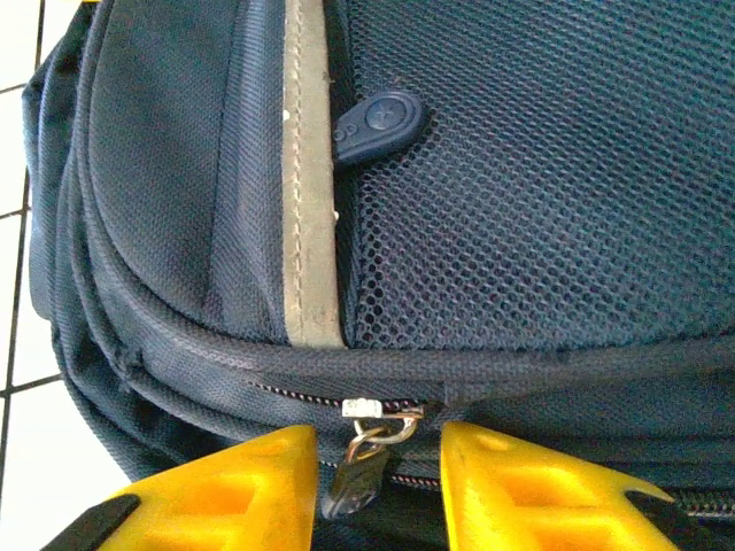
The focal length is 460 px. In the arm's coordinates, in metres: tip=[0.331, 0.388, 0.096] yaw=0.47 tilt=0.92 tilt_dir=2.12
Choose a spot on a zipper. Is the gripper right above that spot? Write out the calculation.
Zipper: at (701, 504)
Going straight down, the gripper lands at: (377, 447)
Gap right in the image ≈ 0.063 m
Gap up in the image ≈ -0.012 m
Image right, in the arm's axes = (cos(yaw), sin(yaw)) = (cos(0.47), sin(0.47)) = (0.892, 0.453)
Image up, in the arm's axes = (-sin(yaw), cos(yaw)) = (-0.453, 0.892)
Move = gap right × image right + gap up × image up = 0.063 × (0.892, 0.453) + (-0.012) × (-0.453, 0.892) = (0.062, 0.018) m
Goal = tip + move = (0.331, 0.388) + (0.062, 0.018) = (0.393, 0.406) m
Length of the move = √(0.062² + 0.018²) = 0.065 m
Lined up (within 0.02 m)? 0.065 ≥ 0.02, so no
